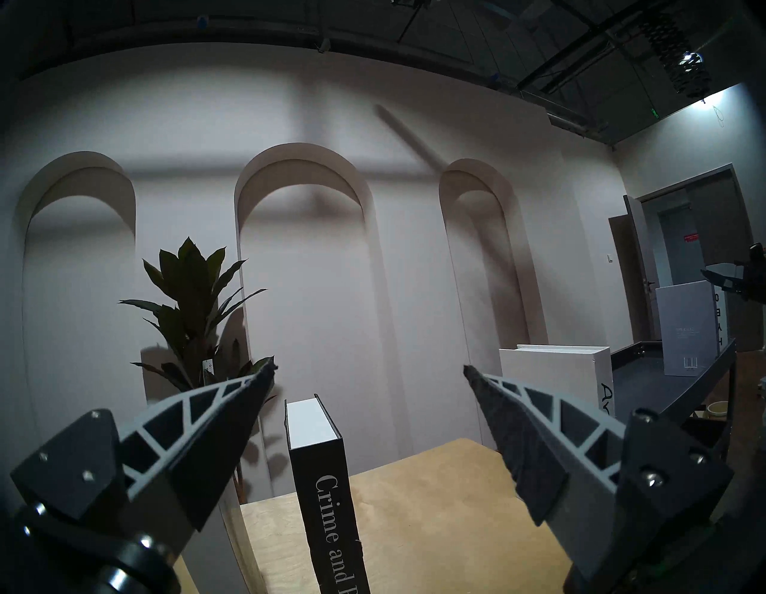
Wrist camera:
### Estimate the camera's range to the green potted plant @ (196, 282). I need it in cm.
109.1

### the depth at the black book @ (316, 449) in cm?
20.4

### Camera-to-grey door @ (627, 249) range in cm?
320.0

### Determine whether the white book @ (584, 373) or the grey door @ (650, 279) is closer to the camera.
white book

